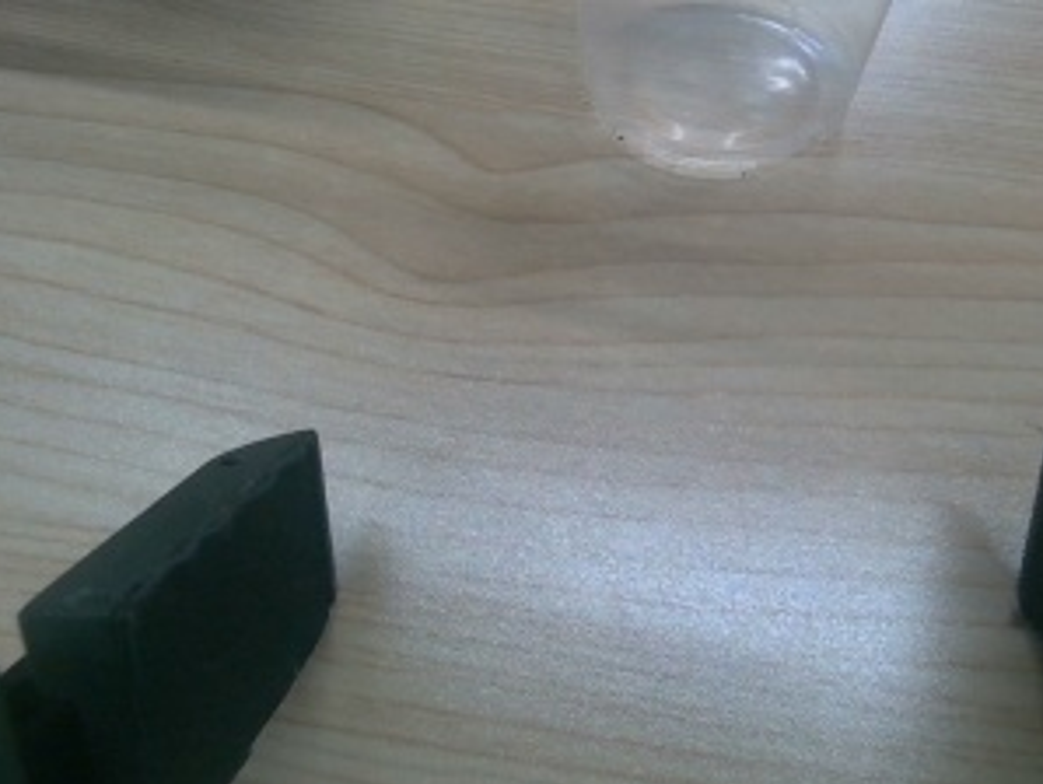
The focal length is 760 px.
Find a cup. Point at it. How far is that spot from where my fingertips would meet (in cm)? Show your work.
Where the fingertips would meet: pixel (667, 463), depth ≈ 11.2 cm
Cup: pixel (719, 78), depth ≈ 14.2 cm
Forward = object depth − fingertip depth = 14.2 − 11.2 = 3.0 cm
Right of the fingertips ≈ 1.2 cm
Down from the fingertips ≈ -7.0 cm
Straight-line distance = √(forward² + right² + down²) = √(3.0² + 1.2² + (-7.0)²) = 7.7 cm
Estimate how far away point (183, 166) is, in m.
0.135
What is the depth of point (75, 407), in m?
0.113
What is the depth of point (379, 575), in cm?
10.1
